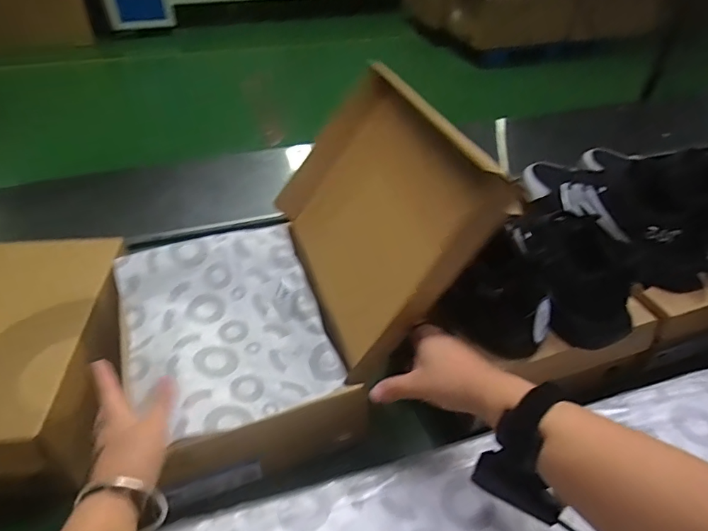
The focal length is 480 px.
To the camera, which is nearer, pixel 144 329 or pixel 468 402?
pixel 468 402

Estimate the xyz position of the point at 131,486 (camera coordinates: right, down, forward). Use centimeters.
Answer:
(-16.1, 16.0, 34.8)

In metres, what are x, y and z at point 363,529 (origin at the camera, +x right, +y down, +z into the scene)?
(0.008, 0.228, 0.417)

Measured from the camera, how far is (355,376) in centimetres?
45.4

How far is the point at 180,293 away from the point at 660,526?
51.9cm

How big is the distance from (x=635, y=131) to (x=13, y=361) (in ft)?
4.421

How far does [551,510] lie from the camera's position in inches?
14.11

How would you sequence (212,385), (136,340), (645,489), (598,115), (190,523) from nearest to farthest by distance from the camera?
(645,489) < (190,523) < (212,385) < (136,340) < (598,115)

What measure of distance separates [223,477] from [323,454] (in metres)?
0.107

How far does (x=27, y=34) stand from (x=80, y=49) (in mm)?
211

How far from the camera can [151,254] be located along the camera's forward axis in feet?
1.982

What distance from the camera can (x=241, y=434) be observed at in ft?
1.581

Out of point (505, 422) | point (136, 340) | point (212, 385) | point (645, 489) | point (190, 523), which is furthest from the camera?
point (136, 340)

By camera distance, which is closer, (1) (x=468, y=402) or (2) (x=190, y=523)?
(1) (x=468, y=402)

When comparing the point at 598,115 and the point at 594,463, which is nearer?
the point at 594,463

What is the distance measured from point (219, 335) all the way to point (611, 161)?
59.3 centimetres

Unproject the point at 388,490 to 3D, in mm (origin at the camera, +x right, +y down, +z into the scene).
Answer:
(31, 206, 441)

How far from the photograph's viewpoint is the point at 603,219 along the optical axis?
0.605 metres

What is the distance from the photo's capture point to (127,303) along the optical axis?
1.901ft

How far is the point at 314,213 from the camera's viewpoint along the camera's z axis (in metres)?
0.609

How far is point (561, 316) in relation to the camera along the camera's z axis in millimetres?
517

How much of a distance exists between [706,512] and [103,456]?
0.400 meters

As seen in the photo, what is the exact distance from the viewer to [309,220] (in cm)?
61.6
